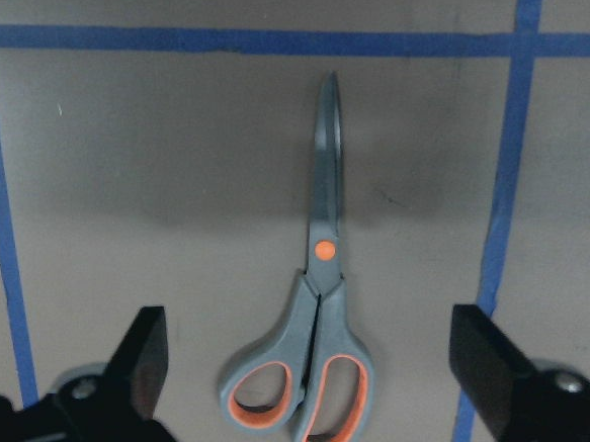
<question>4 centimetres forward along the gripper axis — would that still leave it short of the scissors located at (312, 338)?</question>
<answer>yes</answer>
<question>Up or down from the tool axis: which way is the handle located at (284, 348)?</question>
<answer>down</answer>
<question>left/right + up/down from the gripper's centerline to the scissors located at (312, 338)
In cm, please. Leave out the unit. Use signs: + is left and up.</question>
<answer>(-0.6, -5.1)</answer>
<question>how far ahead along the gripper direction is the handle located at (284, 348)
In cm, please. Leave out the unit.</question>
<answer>7.1</answer>
